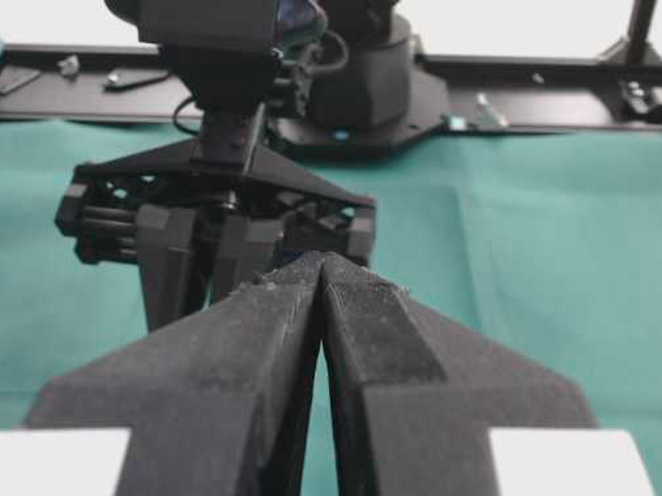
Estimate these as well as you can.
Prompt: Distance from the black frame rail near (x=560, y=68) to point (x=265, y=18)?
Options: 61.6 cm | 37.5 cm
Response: 61.6 cm

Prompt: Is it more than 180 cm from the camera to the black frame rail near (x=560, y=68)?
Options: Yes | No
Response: No

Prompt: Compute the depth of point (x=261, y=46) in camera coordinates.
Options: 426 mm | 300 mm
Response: 300 mm

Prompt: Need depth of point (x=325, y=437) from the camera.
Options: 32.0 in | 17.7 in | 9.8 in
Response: 17.7 in

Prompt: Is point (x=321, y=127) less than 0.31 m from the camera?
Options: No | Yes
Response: No

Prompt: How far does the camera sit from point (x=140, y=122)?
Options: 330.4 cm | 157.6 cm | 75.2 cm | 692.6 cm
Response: 75.2 cm

